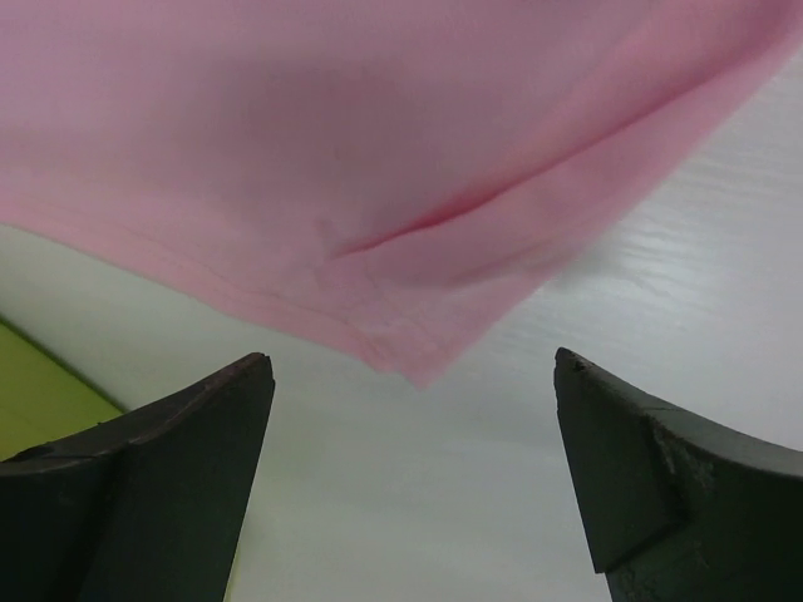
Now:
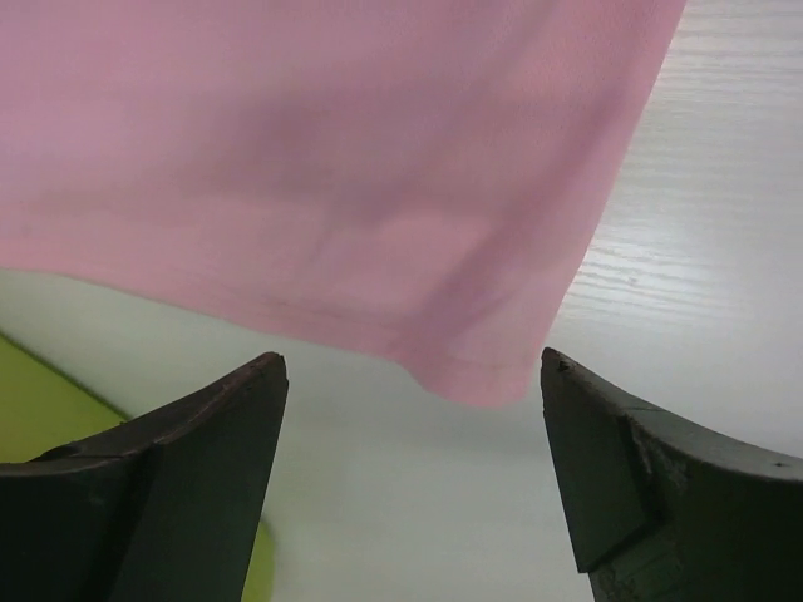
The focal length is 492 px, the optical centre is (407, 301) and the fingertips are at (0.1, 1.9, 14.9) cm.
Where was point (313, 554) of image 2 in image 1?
[283, 527]
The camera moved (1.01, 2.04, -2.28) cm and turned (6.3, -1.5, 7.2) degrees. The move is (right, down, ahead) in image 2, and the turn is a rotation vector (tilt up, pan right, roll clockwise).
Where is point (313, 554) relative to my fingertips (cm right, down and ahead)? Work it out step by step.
Same point in image 1: (283, 527)
Lens distortion: small
Without the rotation = (283, 527) rotated by (-6.3, 1.5, -7.2) degrees = (324, 609)
Parallax in y = 609 − 554 = 55 px
Pixels from centre = 609 − 301 = 308 px
Depth = (focal length × move down − pixels from centre × move ahead) / parallax = (492 × 2.04 − 308 × (-2.28)) / 55 = (1003.68 − (-702.24)) / 55 = 1705.92 / 55 = 31.0 cm
Right of the camera ≈ -6.0 cm
Down from the camera ≈ 16.2 cm
From the fingertips = (right, down, depth) − fingertips = (-6.0, 16.2, 31.0) − (0.1, 1.9, 14.9) = (-6.1, 14.3, 16.1) cm
Would closing now pinch that exact spot? no
